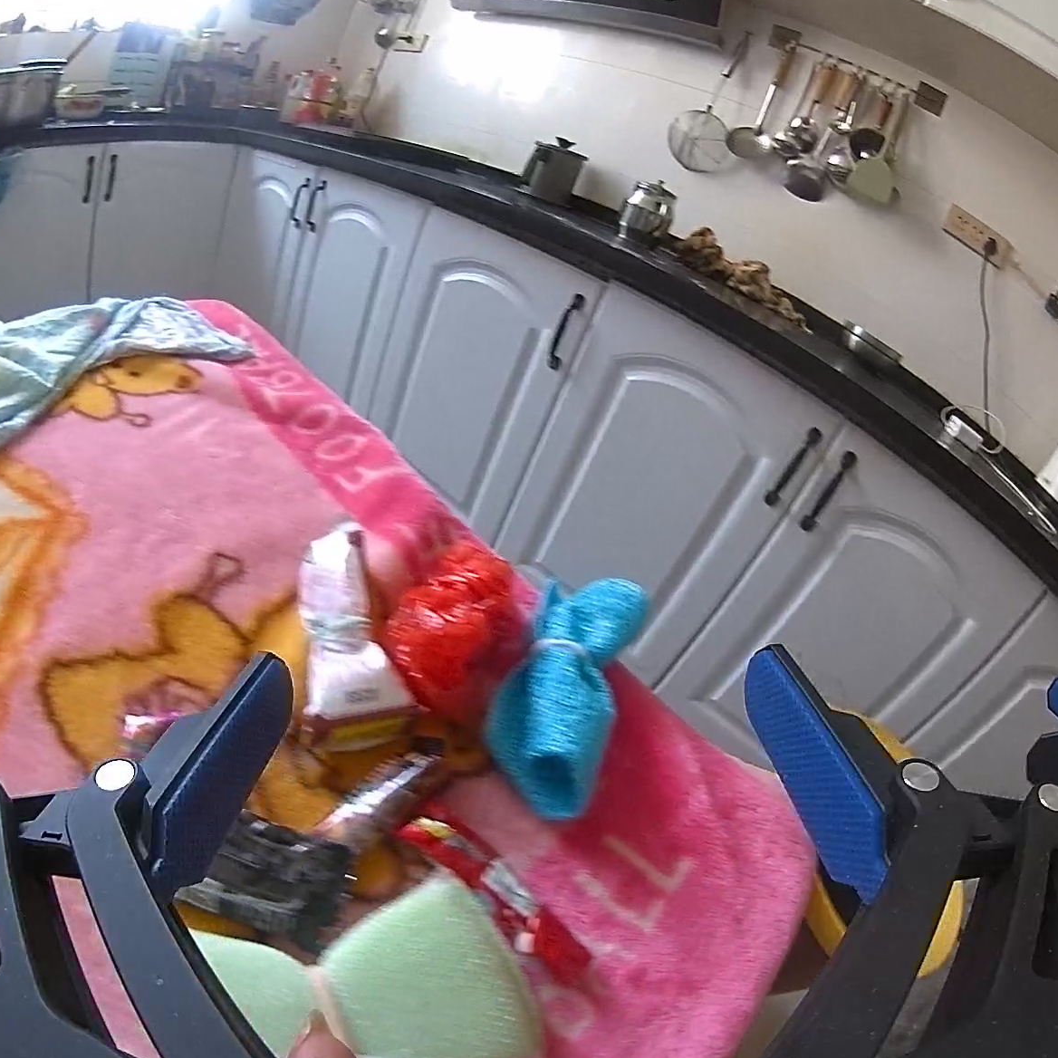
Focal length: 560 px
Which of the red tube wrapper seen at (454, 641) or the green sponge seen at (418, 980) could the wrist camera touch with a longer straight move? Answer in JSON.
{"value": "the red tube wrapper"}

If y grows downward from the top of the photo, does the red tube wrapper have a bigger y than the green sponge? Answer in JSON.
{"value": "no"}

